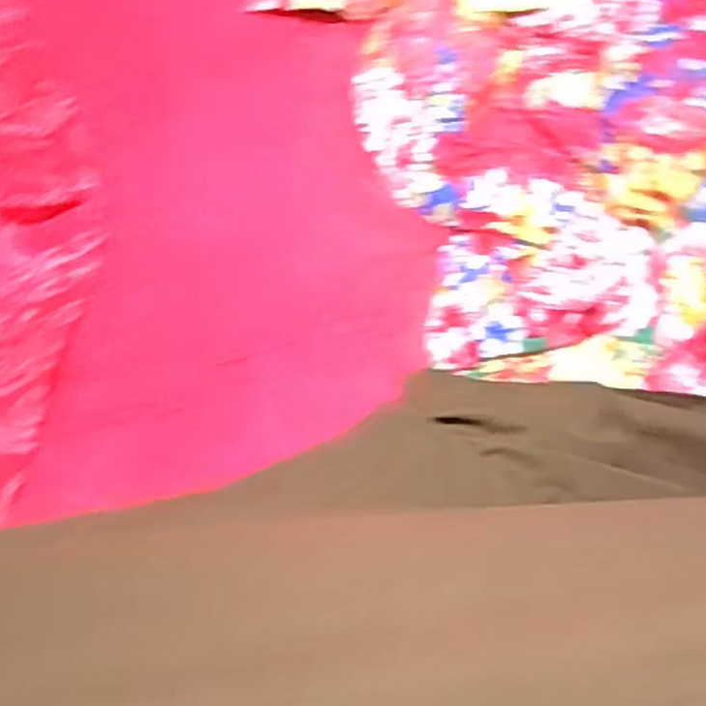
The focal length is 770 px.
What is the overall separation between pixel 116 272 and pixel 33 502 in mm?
342

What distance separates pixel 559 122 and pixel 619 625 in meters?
0.991

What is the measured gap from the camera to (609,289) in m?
1.022

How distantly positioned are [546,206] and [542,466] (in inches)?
17.94

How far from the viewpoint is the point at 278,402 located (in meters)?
1.014

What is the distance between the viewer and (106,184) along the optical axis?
117.8 cm

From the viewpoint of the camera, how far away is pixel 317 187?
1191 mm

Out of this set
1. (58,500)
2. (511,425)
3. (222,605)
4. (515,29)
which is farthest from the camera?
(515,29)

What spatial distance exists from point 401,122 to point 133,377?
56.7cm

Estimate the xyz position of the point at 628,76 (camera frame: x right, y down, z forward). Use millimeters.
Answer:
(401, -404, 1092)

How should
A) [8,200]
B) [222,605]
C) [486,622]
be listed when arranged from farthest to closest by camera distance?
[8,200]
[222,605]
[486,622]

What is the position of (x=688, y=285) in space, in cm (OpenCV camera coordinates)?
(43.9, -9.1, 99.3)

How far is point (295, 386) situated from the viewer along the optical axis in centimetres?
102.1

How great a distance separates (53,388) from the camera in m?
1.016

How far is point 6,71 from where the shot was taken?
1.315 metres

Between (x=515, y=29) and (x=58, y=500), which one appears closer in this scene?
(x=58, y=500)

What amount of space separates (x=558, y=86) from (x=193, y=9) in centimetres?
72.0

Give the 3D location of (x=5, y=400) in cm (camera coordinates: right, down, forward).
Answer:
(-44.7, 5.9, 100.2)

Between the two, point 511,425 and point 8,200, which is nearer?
point 511,425

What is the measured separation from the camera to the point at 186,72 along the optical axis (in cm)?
133.3

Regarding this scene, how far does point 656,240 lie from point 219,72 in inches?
31.06

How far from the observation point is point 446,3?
1312mm
